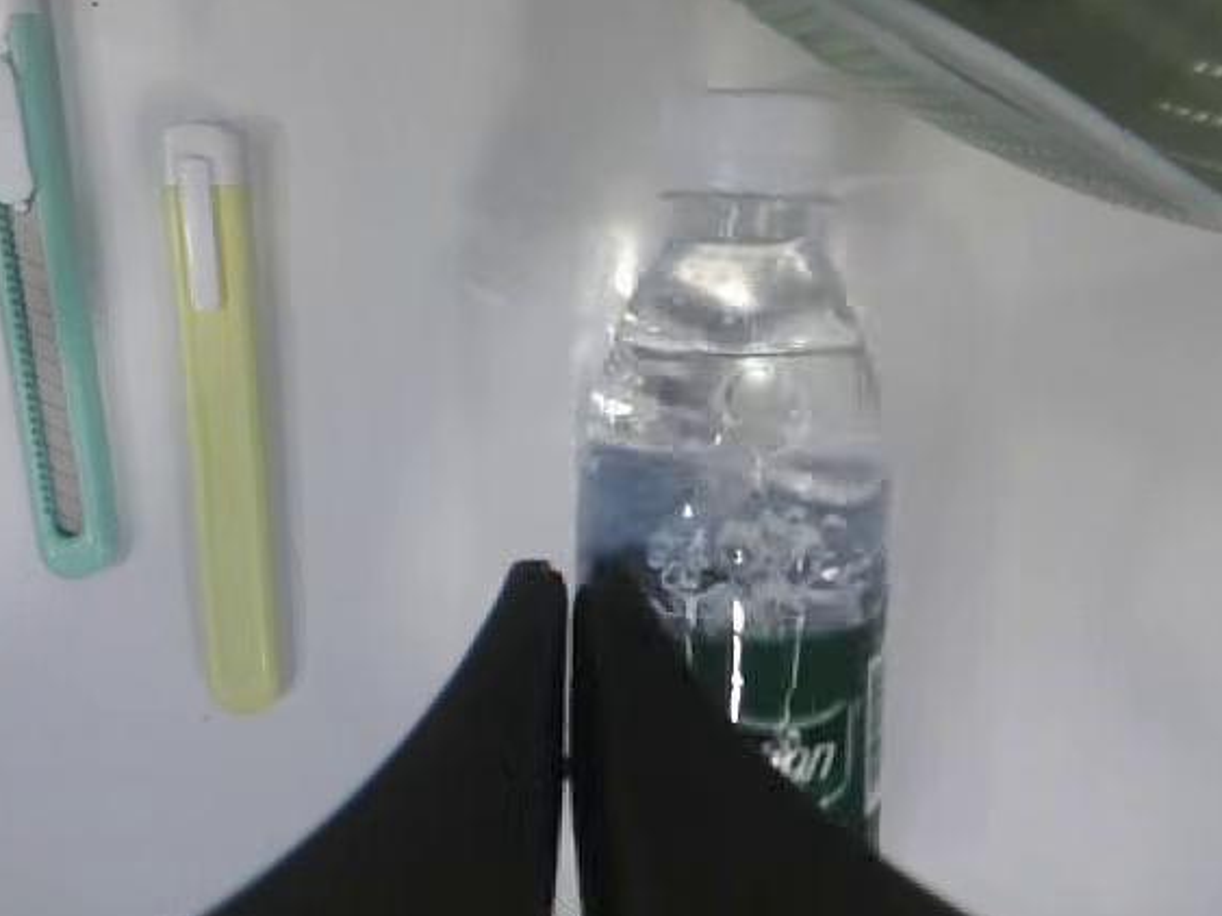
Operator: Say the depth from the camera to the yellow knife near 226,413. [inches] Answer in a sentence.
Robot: From the lens, the yellow knife near 226,413 is about 8.8 in away.
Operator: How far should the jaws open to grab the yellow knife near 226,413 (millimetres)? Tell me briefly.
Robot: In reality, the yellow knife near 226,413 is 15 mm wide.
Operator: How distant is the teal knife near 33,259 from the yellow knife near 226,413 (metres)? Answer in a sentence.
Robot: The teal knife near 33,259 lies at a distance from the yellow knife near 226,413 of about 0.048 m.
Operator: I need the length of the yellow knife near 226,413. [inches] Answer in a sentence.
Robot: Along its longest axis, the yellow knife near 226,413 measures 5.0 in.
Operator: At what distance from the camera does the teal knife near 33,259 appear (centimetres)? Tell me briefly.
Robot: The teal knife near 33,259 sits 21.5 cm from the camera.
